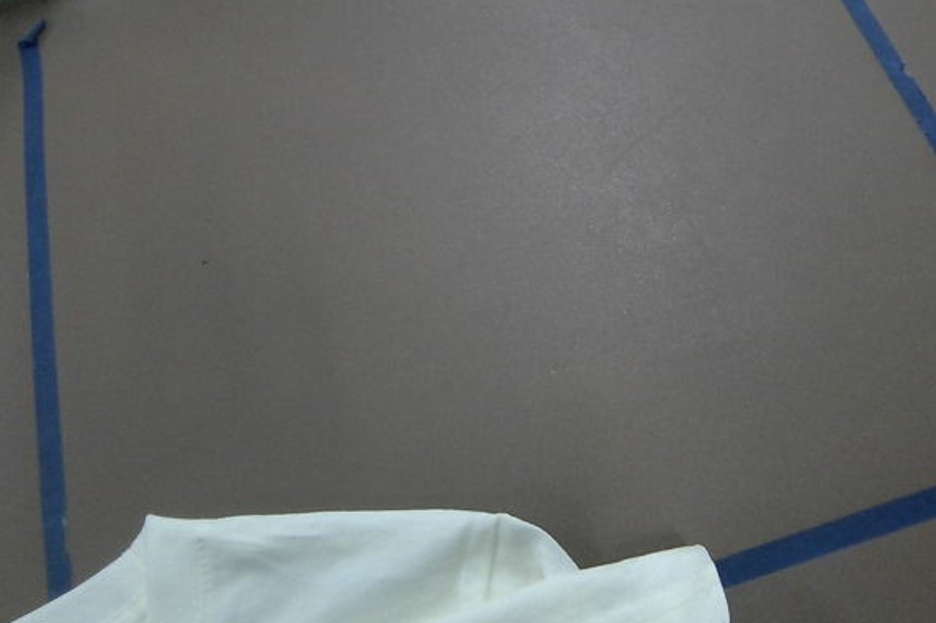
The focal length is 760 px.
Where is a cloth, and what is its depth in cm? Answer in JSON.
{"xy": [414, 591], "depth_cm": 27.2}
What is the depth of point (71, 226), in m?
0.348
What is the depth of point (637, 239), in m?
0.322
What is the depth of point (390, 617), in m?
0.268
